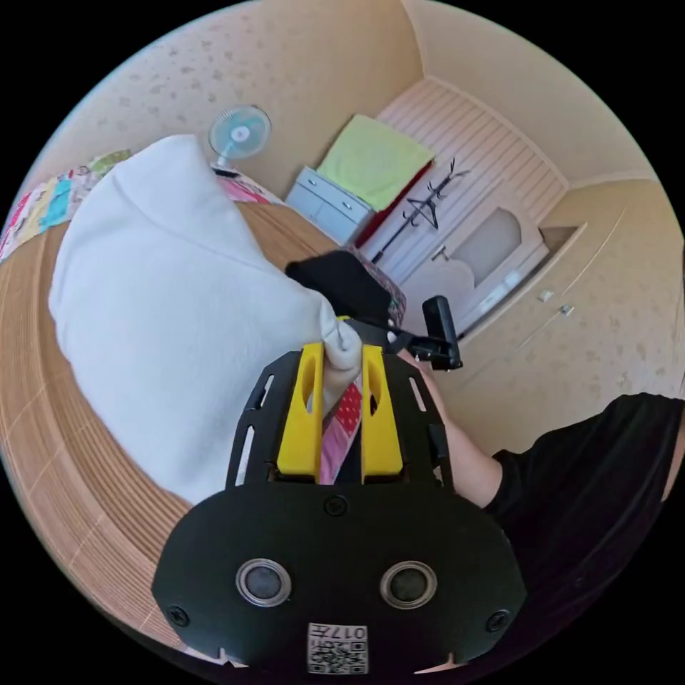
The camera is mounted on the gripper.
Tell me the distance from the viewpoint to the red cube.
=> I'd need a view that shows the red cube, and this one doesn't.
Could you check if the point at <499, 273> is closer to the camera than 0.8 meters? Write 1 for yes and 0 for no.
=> 0
